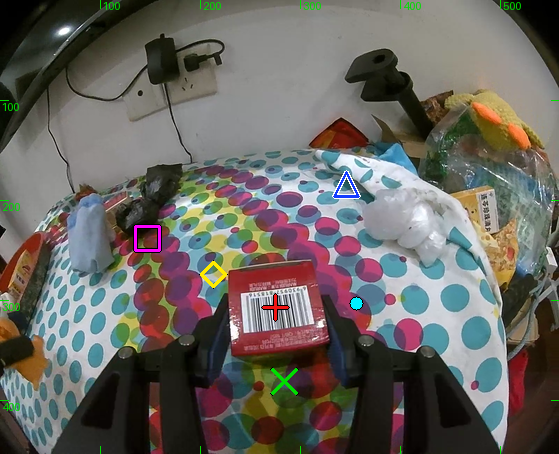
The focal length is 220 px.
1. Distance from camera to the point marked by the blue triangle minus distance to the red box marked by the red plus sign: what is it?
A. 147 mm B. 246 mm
A
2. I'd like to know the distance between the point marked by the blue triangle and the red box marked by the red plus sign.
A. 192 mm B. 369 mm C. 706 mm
A
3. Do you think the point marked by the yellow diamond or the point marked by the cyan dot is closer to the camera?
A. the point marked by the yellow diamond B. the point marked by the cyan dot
B
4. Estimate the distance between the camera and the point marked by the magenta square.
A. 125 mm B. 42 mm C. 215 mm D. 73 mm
C
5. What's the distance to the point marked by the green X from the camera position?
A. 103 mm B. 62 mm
A
